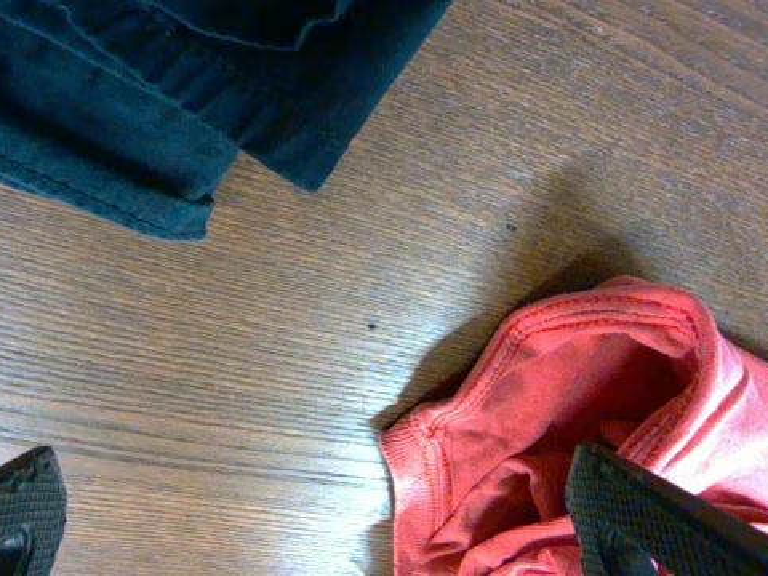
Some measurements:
Q1. Camera-relative depth: does the wrinkled orange cloth at pixel (612, 368) move closer or farther to get to the navy garment at pixel (96, 101)?
A1. closer

Q2. Left or right: which lateral move takes the gripper away from the wrinkled orange cloth at pixel (612, 368)?
A2. left

Q3. The wrinkled orange cloth at pixel (612, 368) is fixed in place; which horizontal direction should the navy garment at pixel (96, 101) be shifted to reach it?
A3. right

Q4. In the displayed image, does the wrinkled orange cloth at pixel (612, 368) lie down or up relative to the navy garment at pixel (96, 101)?
A4. down

